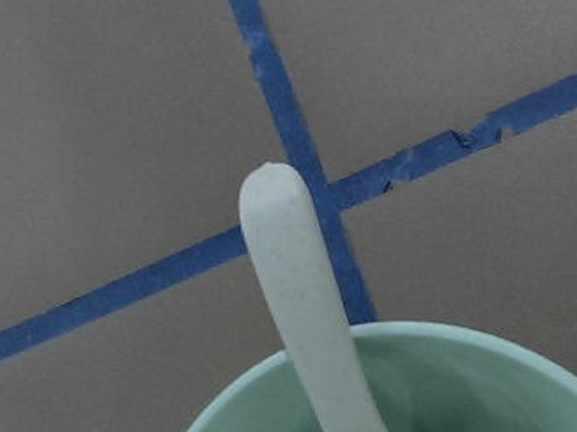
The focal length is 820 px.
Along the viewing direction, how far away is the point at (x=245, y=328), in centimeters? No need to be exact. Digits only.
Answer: 26
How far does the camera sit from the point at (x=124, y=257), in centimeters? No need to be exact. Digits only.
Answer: 28
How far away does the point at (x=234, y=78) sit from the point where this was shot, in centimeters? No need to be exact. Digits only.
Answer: 28
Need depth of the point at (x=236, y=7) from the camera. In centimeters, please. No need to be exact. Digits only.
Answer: 28
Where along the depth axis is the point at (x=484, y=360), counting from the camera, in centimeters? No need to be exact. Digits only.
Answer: 19
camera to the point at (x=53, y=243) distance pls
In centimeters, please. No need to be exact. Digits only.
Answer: 29
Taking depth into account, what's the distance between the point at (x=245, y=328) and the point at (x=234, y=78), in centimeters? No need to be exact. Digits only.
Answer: 8
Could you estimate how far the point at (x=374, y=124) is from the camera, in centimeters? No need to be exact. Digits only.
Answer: 26
